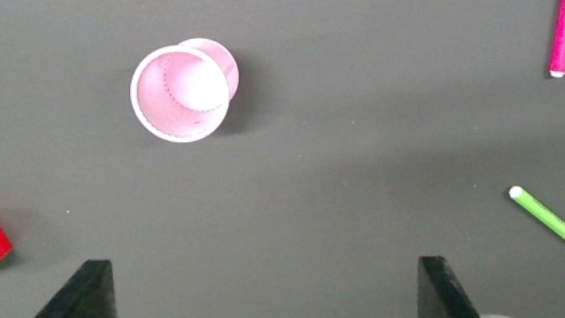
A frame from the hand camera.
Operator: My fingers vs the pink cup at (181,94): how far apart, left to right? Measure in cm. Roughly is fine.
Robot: Close to 12 centimeters to the left.
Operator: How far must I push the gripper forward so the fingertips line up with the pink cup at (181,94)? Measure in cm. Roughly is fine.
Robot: Around 40 centimeters to go.
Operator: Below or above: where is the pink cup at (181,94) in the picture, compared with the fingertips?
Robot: The pink cup at (181,94) appears above the fingertips in the picture.
